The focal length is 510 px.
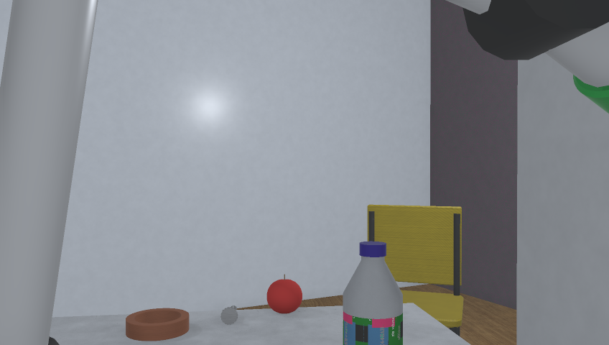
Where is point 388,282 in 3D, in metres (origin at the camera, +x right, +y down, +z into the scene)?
(0.090, 0.118, 0.551)

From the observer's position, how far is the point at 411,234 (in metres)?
2.33

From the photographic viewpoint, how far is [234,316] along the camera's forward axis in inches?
34.59

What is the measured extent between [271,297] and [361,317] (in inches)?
16.23

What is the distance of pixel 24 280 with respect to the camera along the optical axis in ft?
1.15

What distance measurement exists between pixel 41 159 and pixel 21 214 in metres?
0.04

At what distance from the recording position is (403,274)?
234.8 cm

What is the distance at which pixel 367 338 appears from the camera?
539 mm

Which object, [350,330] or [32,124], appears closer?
[32,124]

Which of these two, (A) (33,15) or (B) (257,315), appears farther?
(B) (257,315)

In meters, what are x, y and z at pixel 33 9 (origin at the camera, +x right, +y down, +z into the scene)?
(-0.182, -0.109, 0.345)

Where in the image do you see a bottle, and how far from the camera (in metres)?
(373,301), 0.538 metres

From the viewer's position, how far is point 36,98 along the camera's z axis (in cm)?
34.6

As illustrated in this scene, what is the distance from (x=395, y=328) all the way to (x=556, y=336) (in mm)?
554

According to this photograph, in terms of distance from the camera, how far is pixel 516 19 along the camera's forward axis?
279 mm

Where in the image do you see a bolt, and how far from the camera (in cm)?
(229, 315), 87.9 cm

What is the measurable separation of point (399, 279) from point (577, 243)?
4.974ft

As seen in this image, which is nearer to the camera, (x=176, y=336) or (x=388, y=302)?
(x=388, y=302)

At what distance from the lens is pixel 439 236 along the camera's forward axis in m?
2.30
